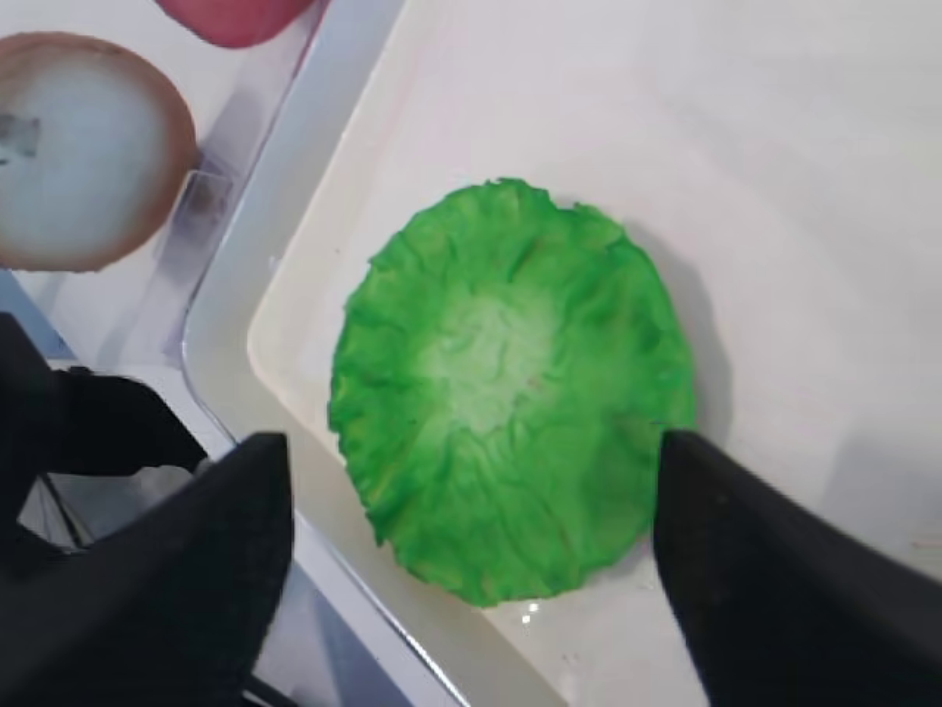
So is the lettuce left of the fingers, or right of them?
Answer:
right
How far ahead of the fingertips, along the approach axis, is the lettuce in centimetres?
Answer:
7.4cm
